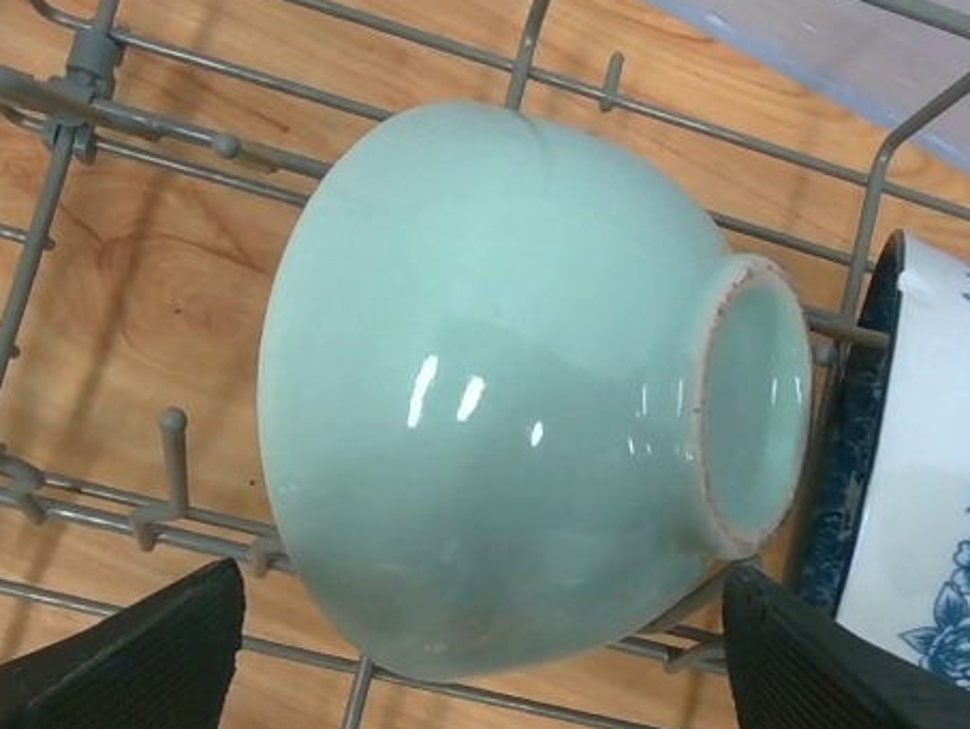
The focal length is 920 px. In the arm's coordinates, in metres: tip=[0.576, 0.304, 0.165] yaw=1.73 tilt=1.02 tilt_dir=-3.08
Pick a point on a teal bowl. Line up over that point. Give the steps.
Teal bowl: at (535, 381)
Going straight down, the gripper lands at: (480, 583)
Gap right in the picture ~ 0.006 m
Gap up in the picture ~ 0.028 m
Picture right, in the arm's axes = (cos(yaw), sin(yaw)) = (cos(1.73), sin(1.73)) = (-0.159, 0.987)
Picture up, in the arm's axes = (-sin(yaw), cos(yaw)) = (-0.987, -0.159)
Move = gap right * picture right + gap up * picture up = 0.006 * (-0.159, 0.987) + 0.028 * (-0.987, -0.159) = (-0.029, 0.001) m
Goal = tip + move = (0.576, 0.304) + (-0.029, 0.001) = (0.547, 0.305) m
Distance to move = sqrt((-0.029)**2 + 0.001**2) = 0.029 m
Lined up before the move (within 0.02 m)? 0.029 >= 0.02, so no
